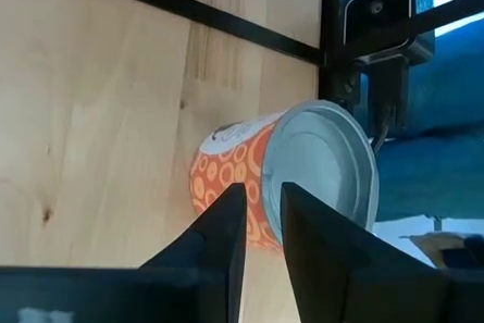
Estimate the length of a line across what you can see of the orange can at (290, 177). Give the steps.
Physical size ≈ 8.0 cm
Opposite edges: (194, 205), (372, 155)
Apparent size = sqrt((372 - 194)^2 + (205 - 155)^2) = 185 px
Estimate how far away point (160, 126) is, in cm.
16.5
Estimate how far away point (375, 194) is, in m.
0.148
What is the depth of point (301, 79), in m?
0.221
